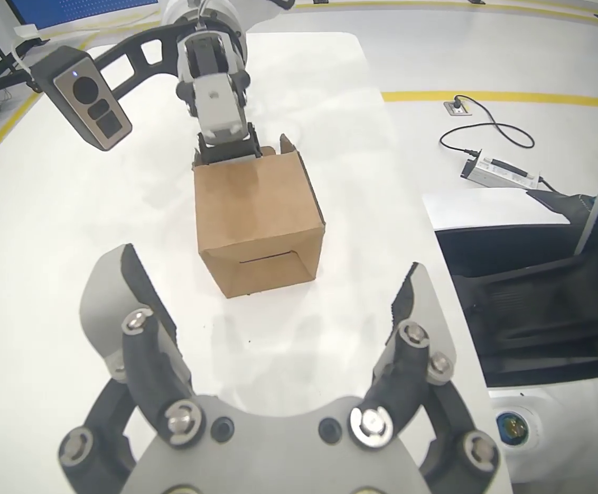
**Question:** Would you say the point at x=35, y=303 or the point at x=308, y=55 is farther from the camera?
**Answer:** point at x=308, y=55

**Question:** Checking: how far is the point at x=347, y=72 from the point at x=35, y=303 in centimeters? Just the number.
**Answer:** 53.4

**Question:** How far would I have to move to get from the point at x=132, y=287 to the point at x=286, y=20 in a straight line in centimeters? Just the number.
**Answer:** 281.5

